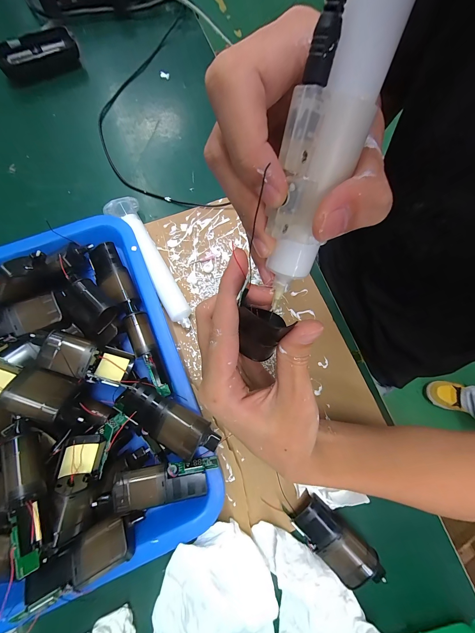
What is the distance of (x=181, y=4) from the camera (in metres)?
0.43

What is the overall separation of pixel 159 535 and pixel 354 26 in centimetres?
32.6

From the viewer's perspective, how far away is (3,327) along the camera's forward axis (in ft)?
0.74

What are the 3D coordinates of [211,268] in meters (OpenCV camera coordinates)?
(-0.033, -0.058, 0.309)

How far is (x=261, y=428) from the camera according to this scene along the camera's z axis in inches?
6.14

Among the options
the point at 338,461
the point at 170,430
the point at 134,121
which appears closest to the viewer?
the point at 338,461

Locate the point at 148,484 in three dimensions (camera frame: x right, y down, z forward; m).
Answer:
(-0.073, 0.137, 0.204)

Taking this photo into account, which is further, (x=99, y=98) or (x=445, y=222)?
(x=99, y=98)

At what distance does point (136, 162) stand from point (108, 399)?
1.033ft

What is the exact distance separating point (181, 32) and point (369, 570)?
2.503ft

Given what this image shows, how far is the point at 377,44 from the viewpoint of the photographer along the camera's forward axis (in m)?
0.09

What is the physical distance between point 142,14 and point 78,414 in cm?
63.5

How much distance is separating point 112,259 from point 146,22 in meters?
0.46

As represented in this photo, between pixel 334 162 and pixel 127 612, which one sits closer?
pixel 334 162

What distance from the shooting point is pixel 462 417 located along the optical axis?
1.09m

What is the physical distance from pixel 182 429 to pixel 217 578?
0.401 ft

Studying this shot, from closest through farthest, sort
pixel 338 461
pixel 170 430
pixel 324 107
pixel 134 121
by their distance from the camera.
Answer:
pixel 324 107, pixel 338 461, pixel 170 430, pixel 134 121

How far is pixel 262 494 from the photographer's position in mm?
249

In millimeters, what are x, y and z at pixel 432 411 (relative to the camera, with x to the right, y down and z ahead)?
(847, 417, 1130)

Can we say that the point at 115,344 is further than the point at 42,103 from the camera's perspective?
No

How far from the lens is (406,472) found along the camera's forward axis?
0.691 ft

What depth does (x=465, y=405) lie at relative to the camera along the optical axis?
95.1 centimetres

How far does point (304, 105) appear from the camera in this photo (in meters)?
0.09
